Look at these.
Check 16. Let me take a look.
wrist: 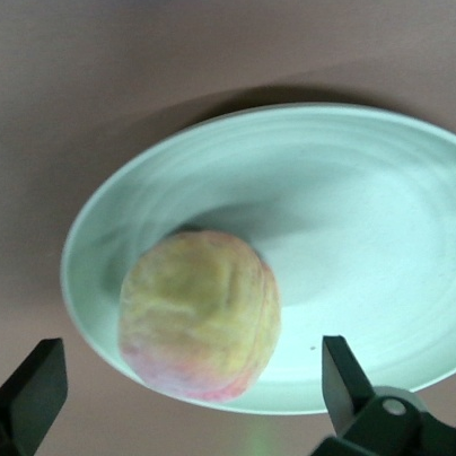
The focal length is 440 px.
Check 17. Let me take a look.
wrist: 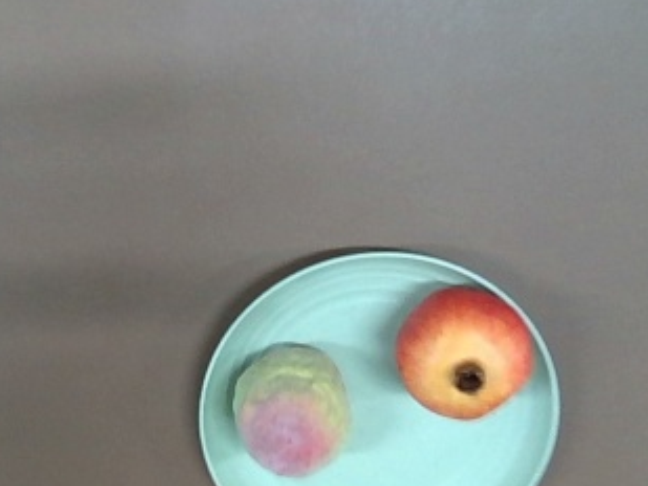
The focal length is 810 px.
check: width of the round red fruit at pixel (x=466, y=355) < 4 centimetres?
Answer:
No
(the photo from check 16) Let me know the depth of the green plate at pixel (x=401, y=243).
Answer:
It's roughly 21.6 centimetres from the lens.
